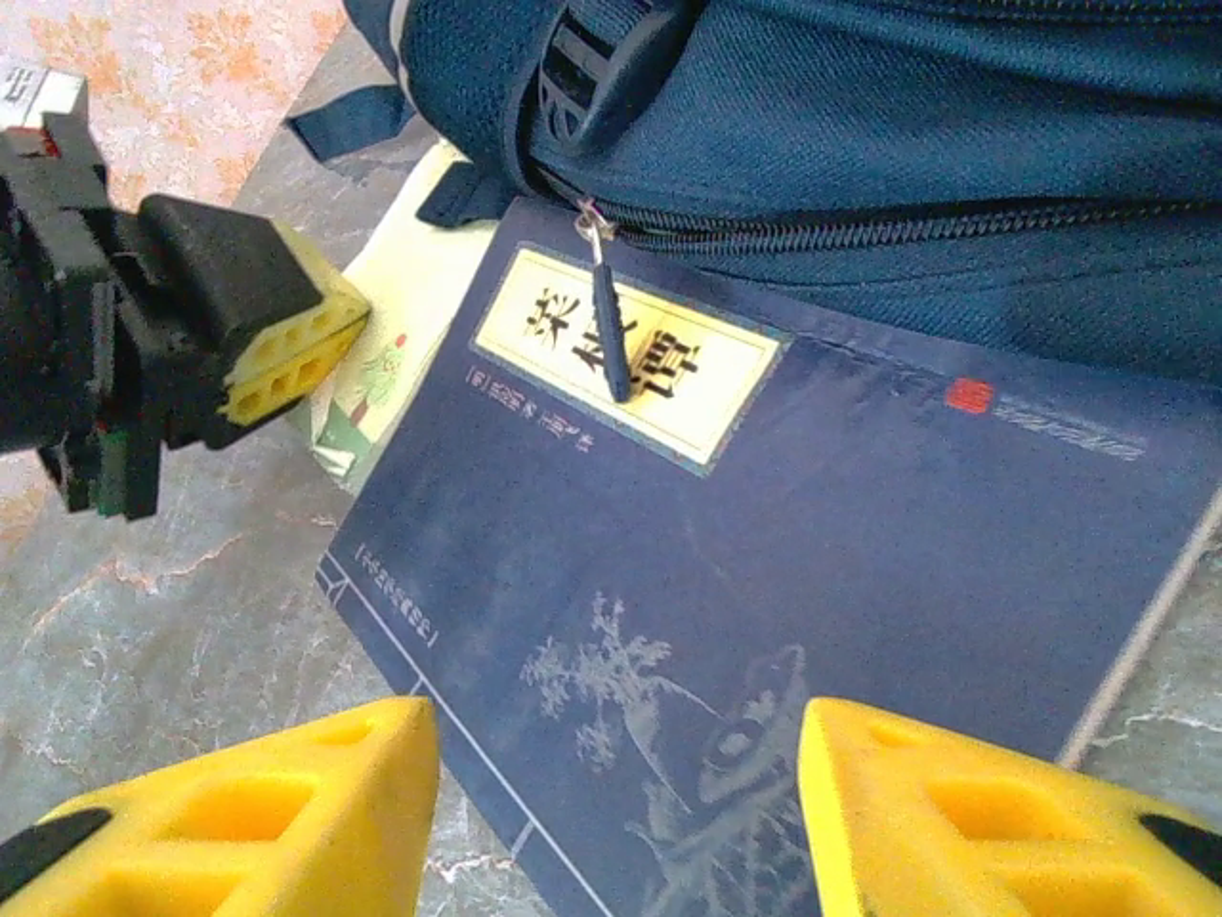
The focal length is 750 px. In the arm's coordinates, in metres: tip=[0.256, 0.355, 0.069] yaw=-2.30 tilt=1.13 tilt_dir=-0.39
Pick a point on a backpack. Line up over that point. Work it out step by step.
Backpack: at (917, 134)
Where the gripper would land: (769, 777)
Offset right in the image ≈ 0.053 m
Offset up in the image ≈ 0.078 m
Image right, in the arm's axes = (cos(yaw), sin(yaw)) = (cos(-2.30), sin(-2.30)) = (-0.666, -0.746)
Image up, in the arm's axes = (-sin(yaw), cos(yaw)) = (0.746, -0.666)
Move = offset right × image right + offset up × image up = 0.053 × (-0.666, -0.746) + 0.078 × (0.746, -0.666) = (0.023, -0.091) m
New position = tip + move = (0.256, 0.355) + (0.023, -0.091) = (0.279, 0.264) m
Length of the move = √(0.023² + (-0.091)²) = 0.094 m
Already lined up (within 0.02 m)? 0.094 ≥ 0.02, so no
